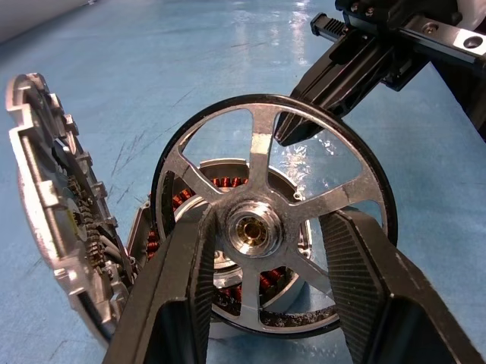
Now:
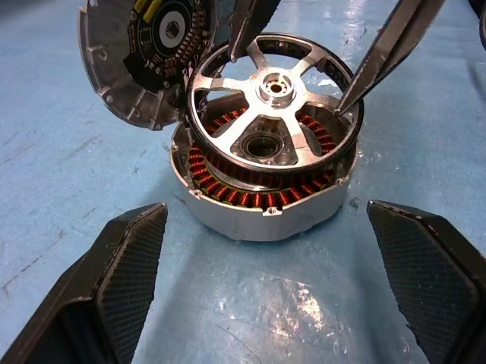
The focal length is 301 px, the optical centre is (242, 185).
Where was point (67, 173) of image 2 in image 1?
[26, 298]
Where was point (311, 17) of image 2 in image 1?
[261, 61]
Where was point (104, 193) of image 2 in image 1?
[71, 319]
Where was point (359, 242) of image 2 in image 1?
hidden
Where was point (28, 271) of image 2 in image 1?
out of view
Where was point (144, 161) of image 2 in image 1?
hidden
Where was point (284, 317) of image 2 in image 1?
out of view
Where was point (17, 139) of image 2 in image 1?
out of view
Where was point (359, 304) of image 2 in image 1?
out of view
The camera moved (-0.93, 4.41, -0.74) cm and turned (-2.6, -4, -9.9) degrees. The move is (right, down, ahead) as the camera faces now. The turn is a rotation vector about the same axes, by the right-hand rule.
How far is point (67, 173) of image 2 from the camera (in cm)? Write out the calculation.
Match in image 1: (26, 298)
Lens distortion: small
Corrected for the turn = (26, 298) rotated by (2.6, 4, 9.9) degrees = (45, 243)
Shift in y = 243 - 173 = 70 px
Pixels from centre = 243 - 185 = 58 px
Depth = (focal length * move down - pixels from centre * move ahead) / shift = (301 * 4.41 - 58 * (-0.74)) / 70 = (1327.41 - (-42.92)) / 70 = 1370.33 / 70 = 19.6 cm
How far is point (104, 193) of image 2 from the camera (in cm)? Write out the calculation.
Match in image 1: (71, 319)
Lens distortion: small
Corrected for the turn = (71, 319) rotated by (2.6, 4, 9.9) degrees = (82, 271)
Shift in y = 271 - 193 = 78 px
Pixels from centre = 271 - 185 = 86 px
Depth = (focal length * move down - pixels from centre * move ahead) / shift = (301 * 4.41 - 86 * (-0.74)) / 78 = (1327.41 - (-63.64)) / 78 = 1391.05 / 78 = 17.8 cm
